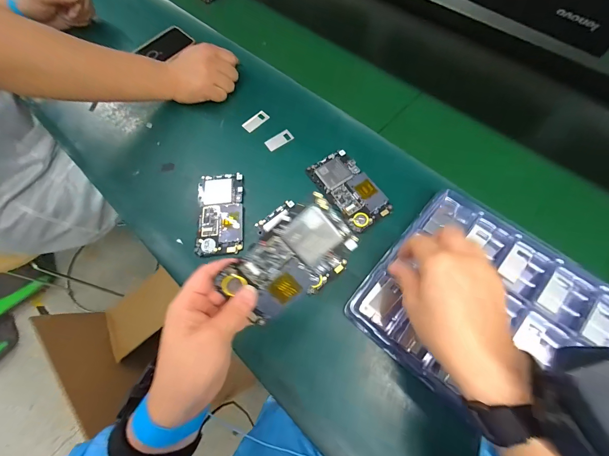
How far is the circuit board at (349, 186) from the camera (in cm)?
40.8
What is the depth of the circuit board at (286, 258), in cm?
26.5
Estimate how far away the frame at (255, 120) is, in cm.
47.7
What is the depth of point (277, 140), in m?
0.455
